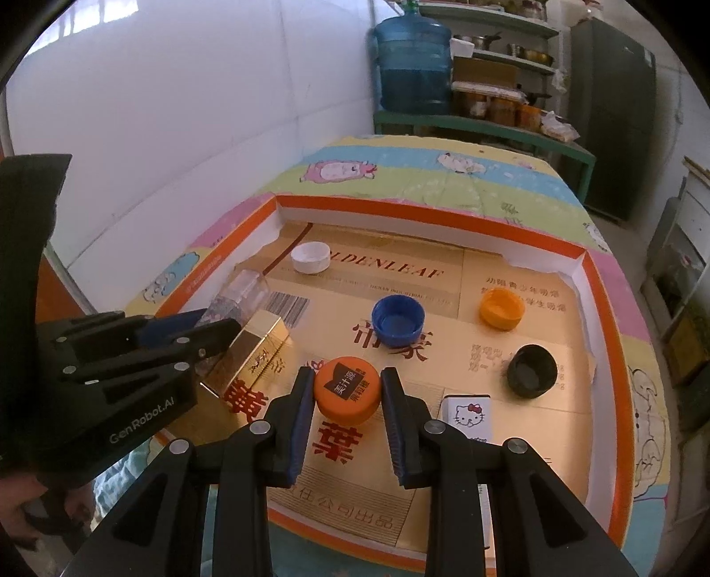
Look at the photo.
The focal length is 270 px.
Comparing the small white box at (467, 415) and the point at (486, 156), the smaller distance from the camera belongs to the small white box at (467, 415).
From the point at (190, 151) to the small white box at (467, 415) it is 0.36 m.
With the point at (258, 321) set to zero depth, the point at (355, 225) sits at 0.09 m.
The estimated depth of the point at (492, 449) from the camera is 0.07 m.
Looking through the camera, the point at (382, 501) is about 0.10 m away.
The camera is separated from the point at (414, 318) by 0.16 m.
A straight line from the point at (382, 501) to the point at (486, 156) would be 0.55 m long.
